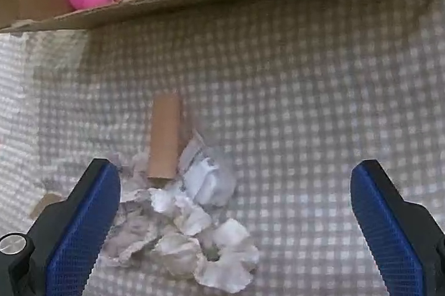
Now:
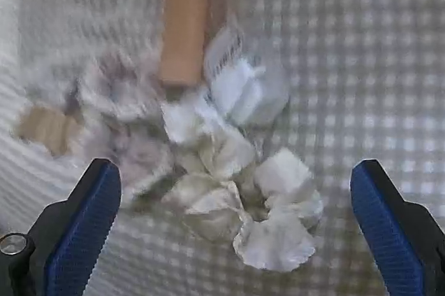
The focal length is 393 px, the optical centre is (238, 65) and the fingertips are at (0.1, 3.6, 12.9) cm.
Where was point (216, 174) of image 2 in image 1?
[185, 233]
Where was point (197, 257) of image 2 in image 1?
out of view
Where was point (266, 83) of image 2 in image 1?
[219, 175]
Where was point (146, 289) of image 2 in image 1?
out of view
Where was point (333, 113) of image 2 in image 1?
[266, 195]
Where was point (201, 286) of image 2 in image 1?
out of view
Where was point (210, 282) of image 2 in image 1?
out of view
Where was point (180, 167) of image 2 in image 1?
[162, 234]
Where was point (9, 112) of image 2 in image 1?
[26, 199]
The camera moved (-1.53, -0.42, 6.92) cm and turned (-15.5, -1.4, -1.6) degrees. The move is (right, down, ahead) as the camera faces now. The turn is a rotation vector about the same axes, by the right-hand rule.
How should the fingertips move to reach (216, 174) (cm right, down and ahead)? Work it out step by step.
Match in image 1: (185, 233)
Lens distortion: too large to triangulate
Depth by eye ≈ 12.0 cm
Right of the camera = (x - centre x) * depth / focal length = (216 - 238) * 12.0 / 393 = -0.7 cm
Down from the camera = (y - centre y) * depth / focal length = (174 - 65) * 12.0 / 393 = 3.3 cm
Offset = (right, down, depth) - fingertips = (-0.7, 3.3, 12.0) - (0.1, 3.6, 12.9) = (-0.8, -0.3, -0.9) cm
Between the fingers? yes
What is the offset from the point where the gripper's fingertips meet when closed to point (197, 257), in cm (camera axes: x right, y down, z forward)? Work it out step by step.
Match in image 1: out of view, so can't triangulate
Depth by eye ≈ 14.4 cm
Right of the camera ≈ -1.6 cm
Down from the camera ≈ 7.7 cm
Offset = (right, down, depth) - fingertips = (-1.6, 7.7, 14.4) - (0.1, 3.6, 12.9) = (-1.7, 4.1, 1.5) cm
Between the fingers? no
